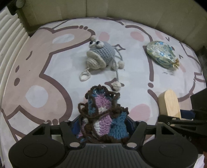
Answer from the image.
Input: Between the point at (73, 109) and the point at (153, 63), which is further from where the shot was taken?
Output: The point at (153, 63)
Input: Measured from the camera, is the point at (91, 132) farther than the point at (88, 61)? (Y/N)
Output: N
Input: How far is the grey crocheted creature at (101, 54) from where the picture was taken?
Output: About 6.3 inches
Input: What distance separates the point at (95, 48) from the camera?
Output: About 6.3 inches
Input: what is distance of the point at (148, 80) to the camera
Output: About 7.8 inches
Input: Judging from the image, how far is the point at (86, 109) from the point at (88, 61)?
Output: About 3.6 inches
Input: Next, the distance between the point at (148, 80) and the grey crocheted creature at (101, 54).
Output: About 4.7 inches
Input: Tell me how far into the scene the point at (86, 109) sits, measured from the camera.
Output: About 5.1 inches
